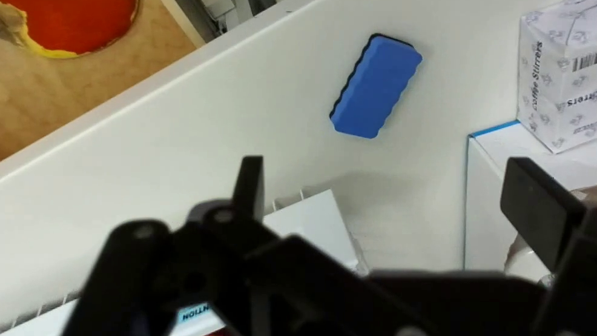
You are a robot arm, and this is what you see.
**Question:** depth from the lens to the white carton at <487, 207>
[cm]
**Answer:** About 54.6 centimetres.

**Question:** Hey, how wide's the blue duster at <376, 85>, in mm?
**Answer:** About 57 millimetres.

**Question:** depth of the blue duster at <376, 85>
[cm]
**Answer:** About 43.5 centimetres.

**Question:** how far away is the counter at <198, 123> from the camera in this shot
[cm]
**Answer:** About 44.6 centimetres.

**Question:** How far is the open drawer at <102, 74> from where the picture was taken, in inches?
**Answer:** About 22.4 inches.

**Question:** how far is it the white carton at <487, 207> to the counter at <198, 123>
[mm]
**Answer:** About 361 millimetres.

